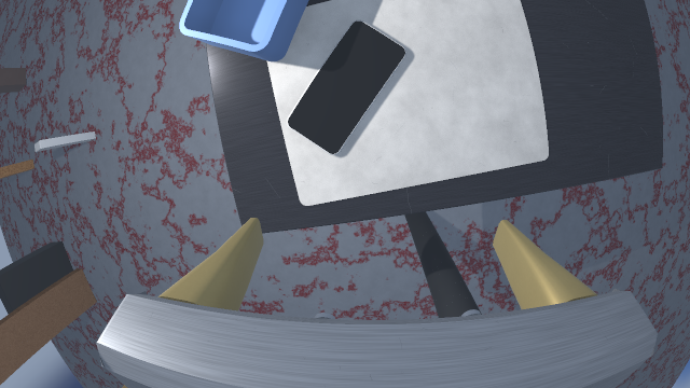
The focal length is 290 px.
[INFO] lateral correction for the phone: Left
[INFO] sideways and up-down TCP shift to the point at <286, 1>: Left by 0.087m, then up by 0.116m
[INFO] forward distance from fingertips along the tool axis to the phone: 0.255m
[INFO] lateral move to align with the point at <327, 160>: Left by 0.048m
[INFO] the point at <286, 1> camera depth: 0.257m
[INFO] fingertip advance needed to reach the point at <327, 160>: 0.240m
